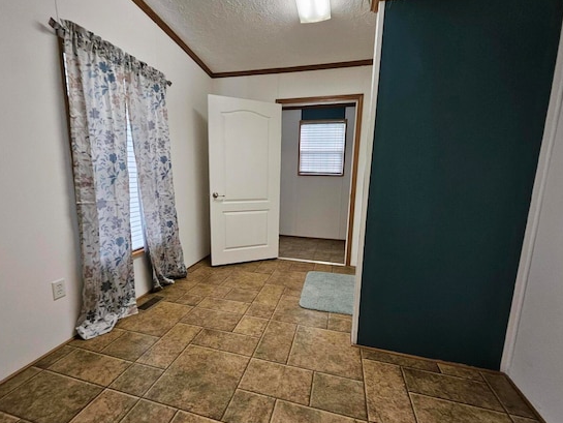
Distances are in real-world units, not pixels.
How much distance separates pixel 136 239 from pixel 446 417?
2426mm

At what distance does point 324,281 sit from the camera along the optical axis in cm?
266

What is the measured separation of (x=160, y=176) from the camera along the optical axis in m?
2.26

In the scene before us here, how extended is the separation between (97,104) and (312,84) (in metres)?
2.30

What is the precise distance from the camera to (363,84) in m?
2.90

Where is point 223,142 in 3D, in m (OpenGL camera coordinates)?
(-0.69, 0.80, -2.82)

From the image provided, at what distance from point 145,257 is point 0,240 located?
43.3 inches

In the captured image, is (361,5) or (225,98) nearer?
(361,5)

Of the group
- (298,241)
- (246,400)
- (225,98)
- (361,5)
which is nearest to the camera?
(246,400)

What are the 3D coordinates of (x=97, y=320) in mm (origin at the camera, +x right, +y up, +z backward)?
(-1341, -787, -1708)

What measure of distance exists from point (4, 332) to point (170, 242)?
130 centimetres

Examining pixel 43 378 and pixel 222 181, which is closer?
pixel 43 378

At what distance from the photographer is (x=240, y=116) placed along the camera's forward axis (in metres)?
2.85

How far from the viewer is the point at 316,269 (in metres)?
3.02

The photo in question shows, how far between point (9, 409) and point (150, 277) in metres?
1.23

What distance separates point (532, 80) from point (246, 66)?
267cm

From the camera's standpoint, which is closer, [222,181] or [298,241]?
[222,181]

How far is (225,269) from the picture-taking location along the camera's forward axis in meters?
2.92

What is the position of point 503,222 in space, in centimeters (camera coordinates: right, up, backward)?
(122, -6, -144)

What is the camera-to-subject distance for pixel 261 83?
3.13m

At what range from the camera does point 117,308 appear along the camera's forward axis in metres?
1.85

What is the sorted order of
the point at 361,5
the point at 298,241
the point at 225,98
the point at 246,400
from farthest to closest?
1. the point at 298,241
2. the point at 225,98
3. the point at 361,5
4. the point at 246,400

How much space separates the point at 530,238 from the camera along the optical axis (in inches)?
54.9
